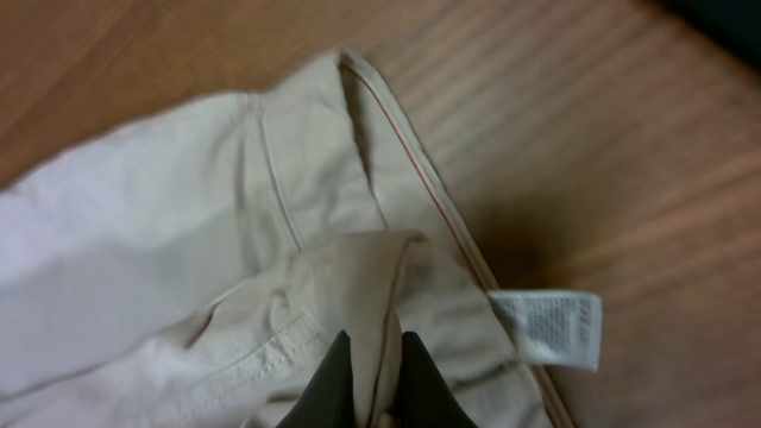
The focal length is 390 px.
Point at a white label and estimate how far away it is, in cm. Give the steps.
Location: (555, 333)
Edge pixels: (502, 323), (601, 332)
Size in pixels = sqrt((601 - 502)**2 + (332 - 323)**2) = 99 px
Physical size ~ 4.1 cm
Depth = focal length * physical size / size in pixels = 390 * 4.1 / 99 = 16.2 cm
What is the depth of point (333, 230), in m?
0.163
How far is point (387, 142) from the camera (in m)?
0.159
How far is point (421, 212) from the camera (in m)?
0.166
